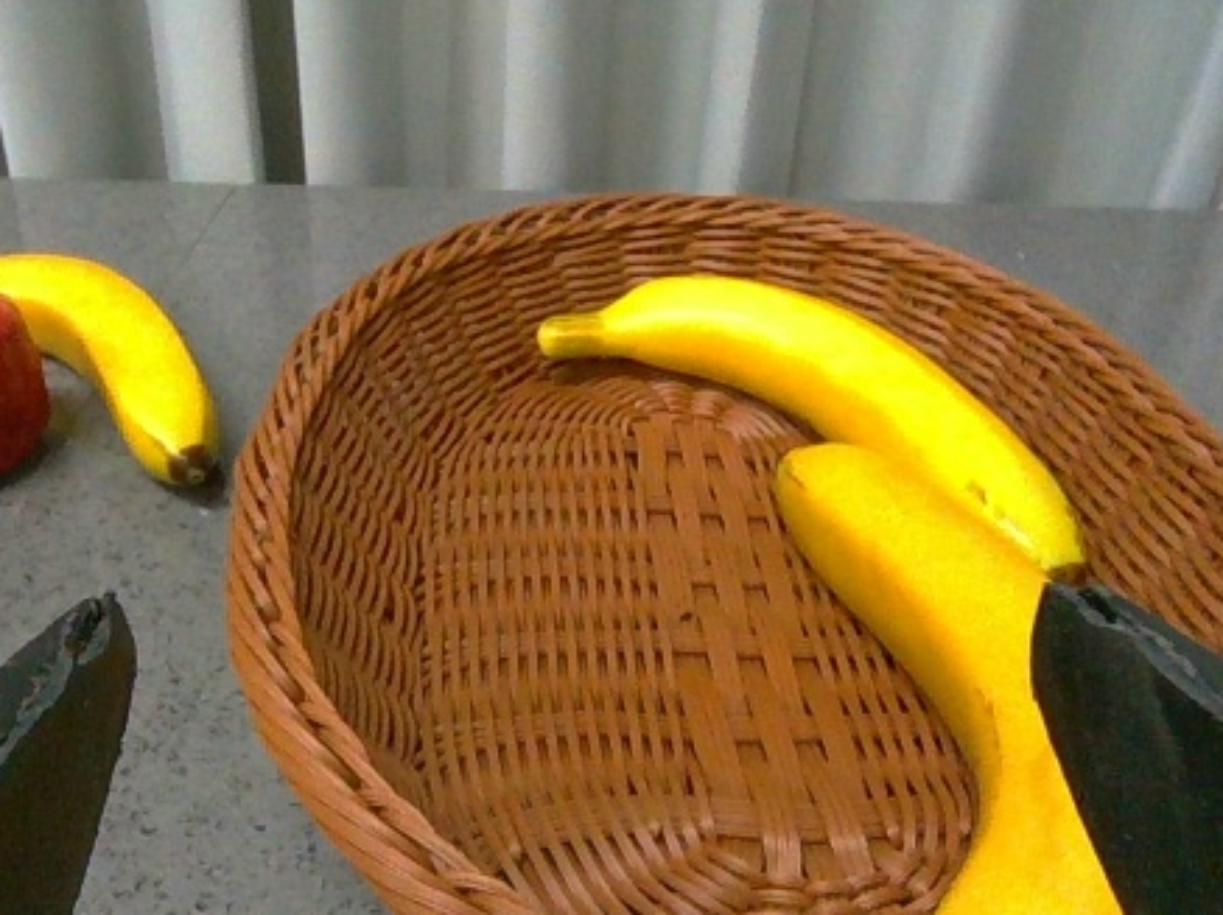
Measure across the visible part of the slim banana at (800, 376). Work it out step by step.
Physical size ≈ 15.8 cm
Opposite edges: (619, 299), (1059, 488)
Size in pixels = √((1059 - 619)² + (488 - 299)²) = 479 px
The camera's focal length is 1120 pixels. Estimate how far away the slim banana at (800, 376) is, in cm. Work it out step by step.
Distance from the camera = focal length · physical size / size in pixels = 1120 · 15.8 / 479 = 36.9 cm
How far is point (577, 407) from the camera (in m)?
0.402
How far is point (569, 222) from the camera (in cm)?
41.7
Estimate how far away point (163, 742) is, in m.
0.285
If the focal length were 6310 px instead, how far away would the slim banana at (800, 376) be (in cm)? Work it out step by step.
Distance from the camera = focal length · physical size / size in pixels = 6310 · 15.8 / 479 = 208.1 cm
